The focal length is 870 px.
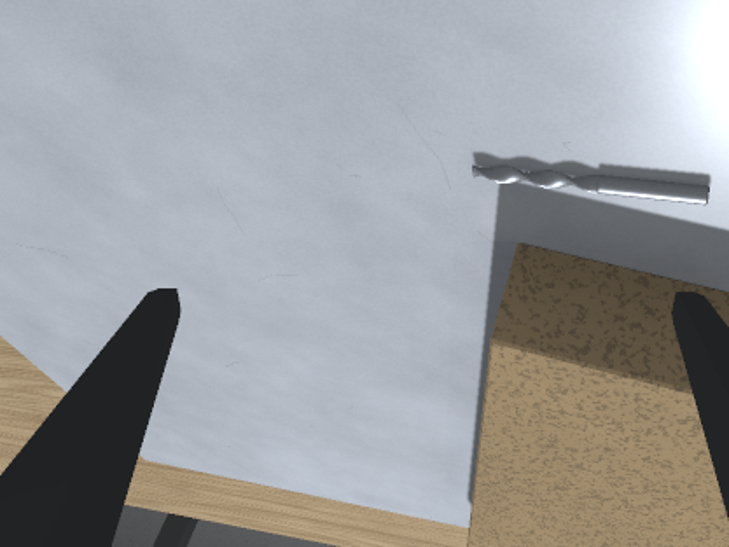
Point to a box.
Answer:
(630, 441)

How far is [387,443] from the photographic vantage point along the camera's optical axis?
387 mm

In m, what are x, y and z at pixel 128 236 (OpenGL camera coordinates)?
(-0.080, 0.013, -0.302)

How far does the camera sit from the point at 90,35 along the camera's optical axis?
0.715 ft

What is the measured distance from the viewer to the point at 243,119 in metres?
0.226

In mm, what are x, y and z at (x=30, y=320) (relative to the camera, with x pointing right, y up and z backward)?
(-147, -20, -402)

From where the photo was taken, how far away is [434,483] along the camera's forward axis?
41.2cm

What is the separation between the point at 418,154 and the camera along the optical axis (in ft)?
0.700

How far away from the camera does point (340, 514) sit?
508 millimetres

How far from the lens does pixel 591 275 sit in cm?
22.2

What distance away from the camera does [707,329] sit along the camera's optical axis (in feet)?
0.373
